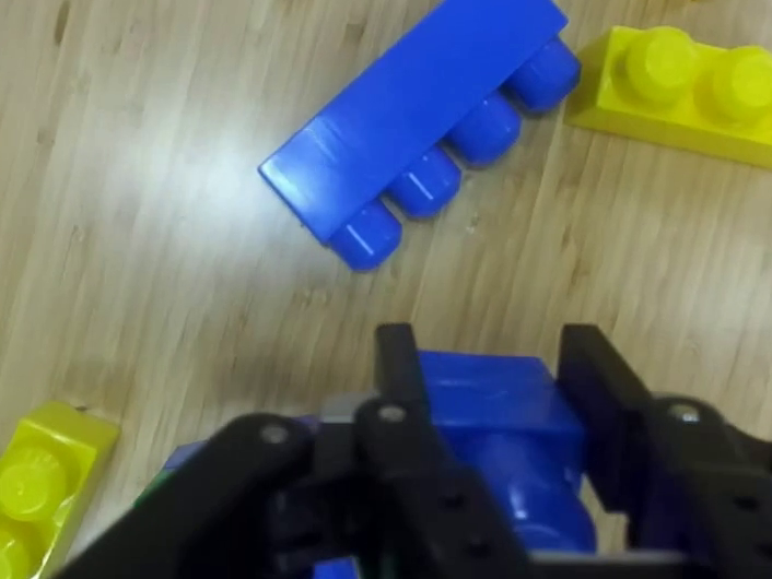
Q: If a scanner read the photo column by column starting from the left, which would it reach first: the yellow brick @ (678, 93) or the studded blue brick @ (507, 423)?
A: the studded blue brick
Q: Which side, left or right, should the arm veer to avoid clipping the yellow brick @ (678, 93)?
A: left
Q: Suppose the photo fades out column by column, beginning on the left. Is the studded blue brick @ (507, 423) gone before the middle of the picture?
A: no
